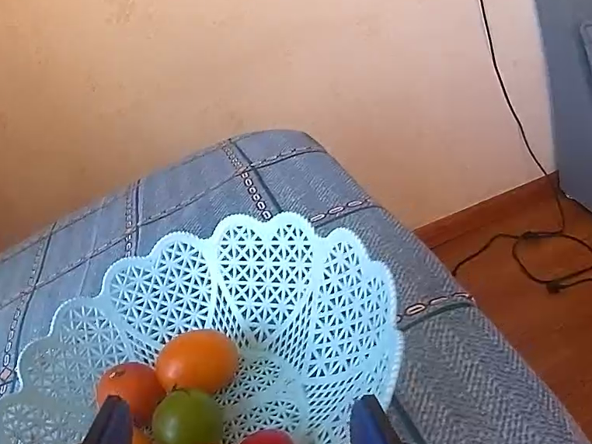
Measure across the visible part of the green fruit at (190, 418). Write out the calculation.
True size ~ 3.4 cm
Edges: (152, 427), (221, 411)
Apparent size = sqrt((221 - 152)**2 + (427 - 411)**2) = 71 px
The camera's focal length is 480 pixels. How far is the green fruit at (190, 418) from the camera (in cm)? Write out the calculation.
Distance = focal length * true size / apparent size = 480 * 3.4 / 71 = 23.0 cm
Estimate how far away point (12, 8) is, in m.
0.894
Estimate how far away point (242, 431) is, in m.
0.230
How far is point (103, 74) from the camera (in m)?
1.024
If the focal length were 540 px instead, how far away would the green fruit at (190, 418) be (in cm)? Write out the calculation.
Distance = focal length * true size / apparent size = 540 * 3.4 / 71 = 25.9 cm
